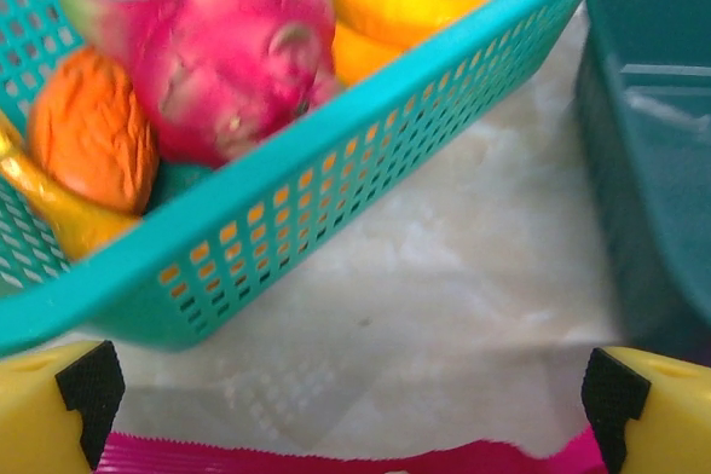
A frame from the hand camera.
Q1. Along the line the hand is pointing, how far ahead of the fingertips does the teal tray @ (206, 232) lie?
(A) 29 millimetres
(B) 15 millimetres
A1. (A) 29 millimetres

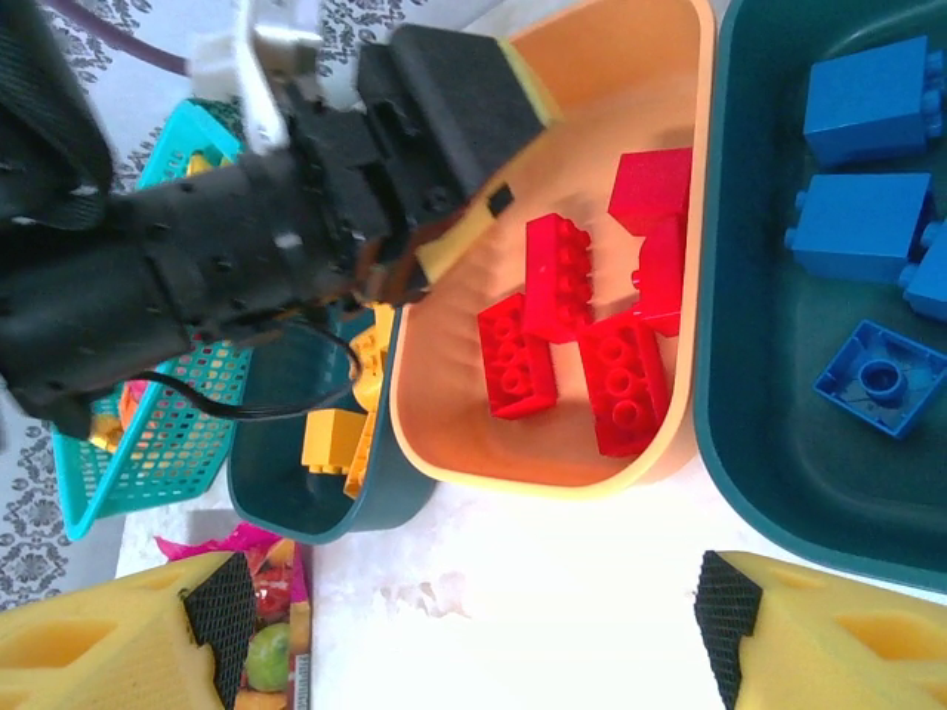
Q2. Along the line the hand is pointing, how far ahead of the fingertips does the small blue plastic brick @ (882, 377) lie?
(A) 212 millimetres
(B) 117 millimetres
A2. (B) 117 millimetres

